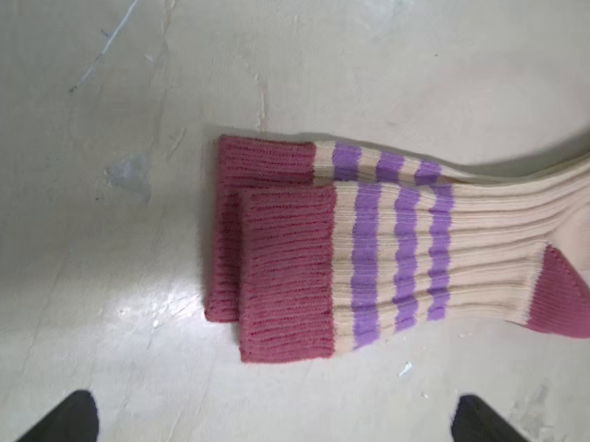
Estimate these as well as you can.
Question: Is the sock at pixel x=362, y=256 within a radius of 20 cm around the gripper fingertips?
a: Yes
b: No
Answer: a

